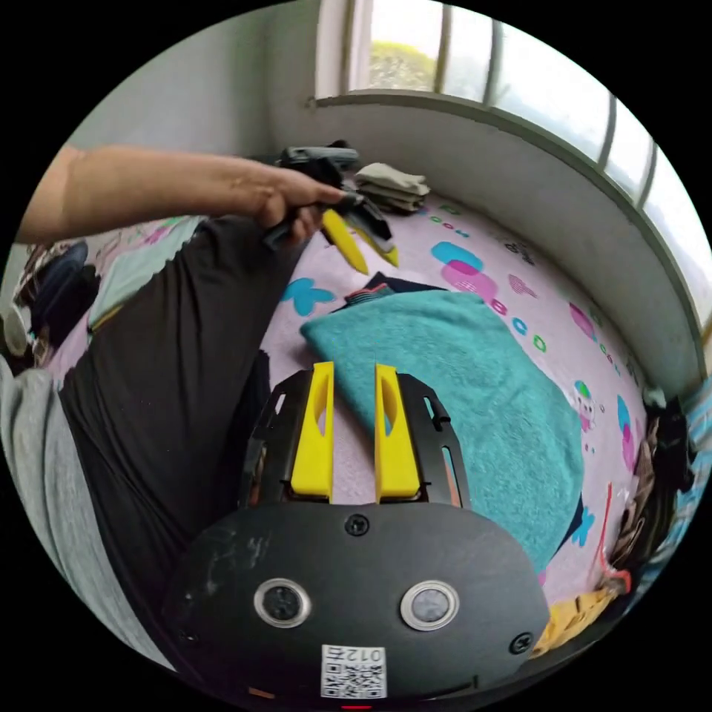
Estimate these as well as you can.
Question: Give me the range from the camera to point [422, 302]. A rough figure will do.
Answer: I'd estimate 14 in.

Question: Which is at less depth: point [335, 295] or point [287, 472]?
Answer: Point [287, 472], by the look of it.

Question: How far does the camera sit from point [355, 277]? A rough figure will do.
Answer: Point [355, 277] sits about 17 in away.

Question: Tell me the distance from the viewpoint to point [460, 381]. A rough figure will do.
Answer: It's about 11 in away.

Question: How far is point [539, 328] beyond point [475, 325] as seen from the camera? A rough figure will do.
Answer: by 2 in

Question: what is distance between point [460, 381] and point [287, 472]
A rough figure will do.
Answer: I'd say 11 in.

